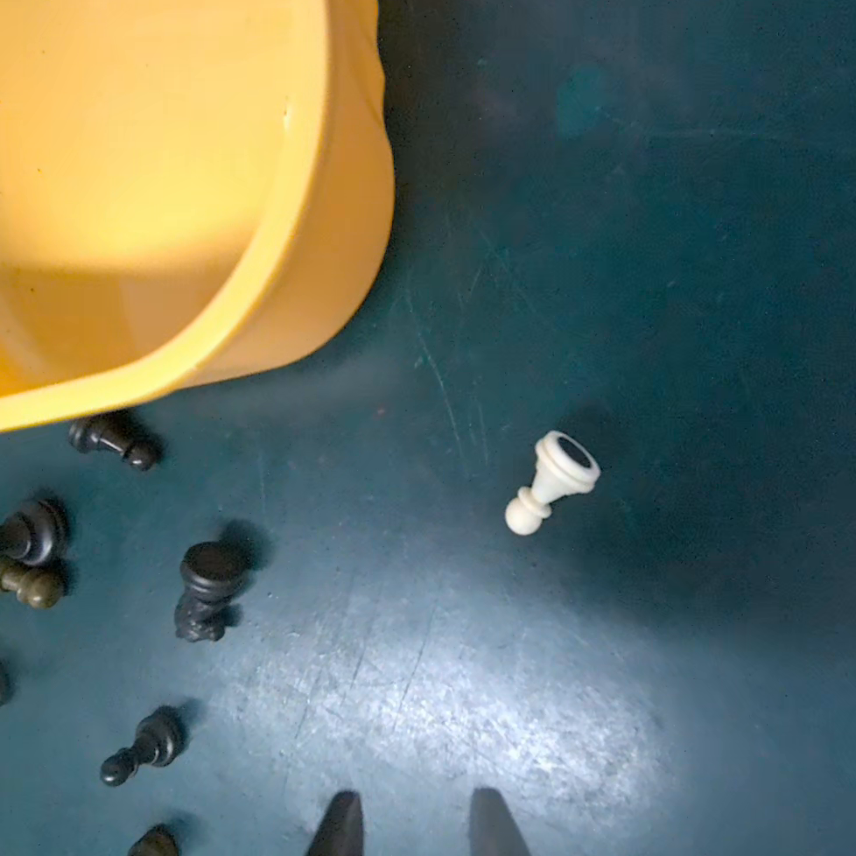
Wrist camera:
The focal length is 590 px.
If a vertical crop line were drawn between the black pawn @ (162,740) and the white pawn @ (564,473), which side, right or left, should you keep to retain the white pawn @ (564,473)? right
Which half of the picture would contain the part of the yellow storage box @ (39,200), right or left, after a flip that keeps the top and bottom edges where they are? right
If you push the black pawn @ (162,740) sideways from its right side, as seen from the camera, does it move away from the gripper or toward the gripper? away from the gripper
